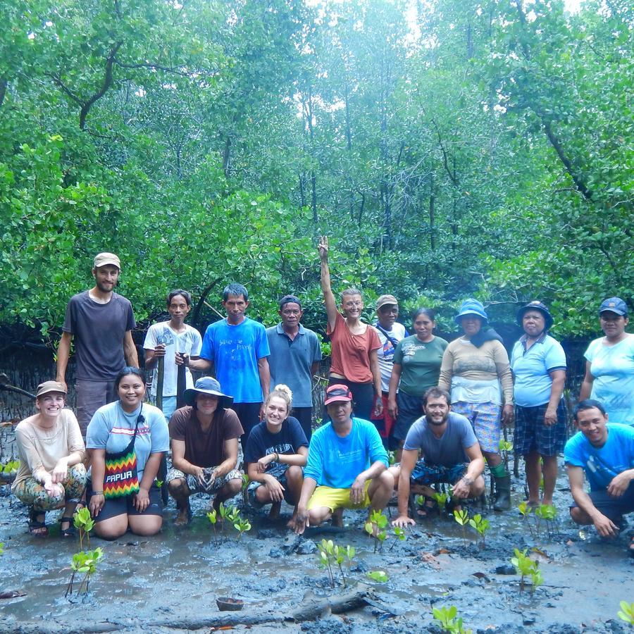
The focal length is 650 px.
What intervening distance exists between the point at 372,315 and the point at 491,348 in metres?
4.73

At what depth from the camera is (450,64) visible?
21.0 m

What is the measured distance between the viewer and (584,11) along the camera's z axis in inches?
660

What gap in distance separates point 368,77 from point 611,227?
14697 mm

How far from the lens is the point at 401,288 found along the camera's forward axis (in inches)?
572

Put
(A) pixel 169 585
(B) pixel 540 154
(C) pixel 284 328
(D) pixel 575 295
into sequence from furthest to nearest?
(B) pixel 540 154 → (D) pixel 575 295 → (C) pixel 284 328 → (A) pixel 169 585

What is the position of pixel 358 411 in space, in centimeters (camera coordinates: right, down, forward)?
(42, 97, 668)

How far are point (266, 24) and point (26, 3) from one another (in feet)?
25.1

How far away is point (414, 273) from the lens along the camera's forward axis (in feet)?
49.9

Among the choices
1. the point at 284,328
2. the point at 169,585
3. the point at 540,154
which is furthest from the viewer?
the point at 540,154

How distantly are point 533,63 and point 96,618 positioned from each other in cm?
816

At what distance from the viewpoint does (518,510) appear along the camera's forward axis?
6070 millimetres

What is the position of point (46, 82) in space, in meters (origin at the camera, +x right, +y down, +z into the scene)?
(-4.99, -4.34, 11.98)

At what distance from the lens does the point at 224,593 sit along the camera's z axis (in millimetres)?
4188

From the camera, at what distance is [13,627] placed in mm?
3613

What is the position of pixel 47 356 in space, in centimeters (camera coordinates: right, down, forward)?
(-566, 84, 1365)

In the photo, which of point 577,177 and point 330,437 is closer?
point 330,437

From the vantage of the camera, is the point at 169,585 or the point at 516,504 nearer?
the point at 169,585

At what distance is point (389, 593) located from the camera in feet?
13.7

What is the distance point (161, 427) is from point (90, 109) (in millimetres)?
10168

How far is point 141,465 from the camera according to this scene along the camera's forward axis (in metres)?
5.55

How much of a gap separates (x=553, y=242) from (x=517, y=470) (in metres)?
3.74

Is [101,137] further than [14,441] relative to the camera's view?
Yes
